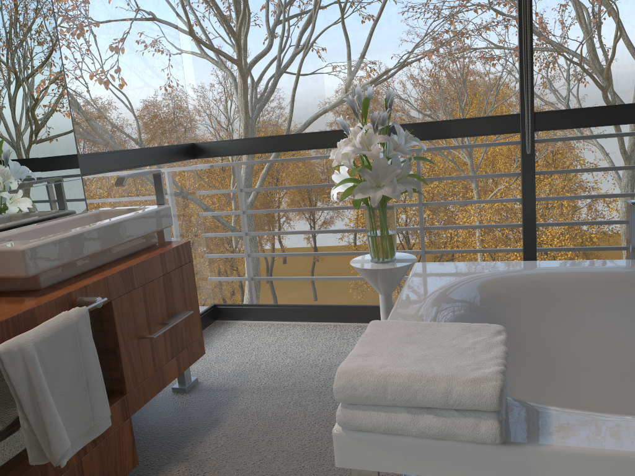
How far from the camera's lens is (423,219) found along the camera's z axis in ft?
21.0

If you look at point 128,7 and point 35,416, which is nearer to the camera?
point 35,416

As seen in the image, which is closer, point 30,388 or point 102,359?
point 30,388

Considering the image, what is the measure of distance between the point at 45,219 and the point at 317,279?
529 centimetres

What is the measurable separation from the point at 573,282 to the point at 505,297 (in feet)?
0.82

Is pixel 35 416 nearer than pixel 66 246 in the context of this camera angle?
Yes

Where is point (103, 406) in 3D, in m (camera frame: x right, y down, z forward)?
(-0.60, 0.49, 1.54)

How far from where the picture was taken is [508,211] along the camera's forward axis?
31148mm

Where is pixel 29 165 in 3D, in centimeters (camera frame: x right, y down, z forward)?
(-105, -24, 200)

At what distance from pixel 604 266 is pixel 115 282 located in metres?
1.73

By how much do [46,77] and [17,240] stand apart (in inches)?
27.2

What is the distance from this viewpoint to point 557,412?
109 cm

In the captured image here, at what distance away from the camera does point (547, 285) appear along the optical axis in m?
2.01

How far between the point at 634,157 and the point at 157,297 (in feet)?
48.9

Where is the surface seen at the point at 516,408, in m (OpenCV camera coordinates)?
(0.41, 0.36, 1.12)

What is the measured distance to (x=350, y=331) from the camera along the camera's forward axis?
3.00 meters

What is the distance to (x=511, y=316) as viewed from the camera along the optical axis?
1.99 metres

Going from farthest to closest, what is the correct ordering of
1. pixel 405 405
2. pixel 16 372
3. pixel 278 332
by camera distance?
pixel 278 332 > pixel 16 372 > pixel 405 405

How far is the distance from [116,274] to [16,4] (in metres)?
1.08

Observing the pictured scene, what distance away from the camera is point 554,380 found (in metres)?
1.92

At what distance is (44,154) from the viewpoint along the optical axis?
82.4 inches

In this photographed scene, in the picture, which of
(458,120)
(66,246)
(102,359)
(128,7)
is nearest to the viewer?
(66,246)

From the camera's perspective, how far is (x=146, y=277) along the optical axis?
6.25ft
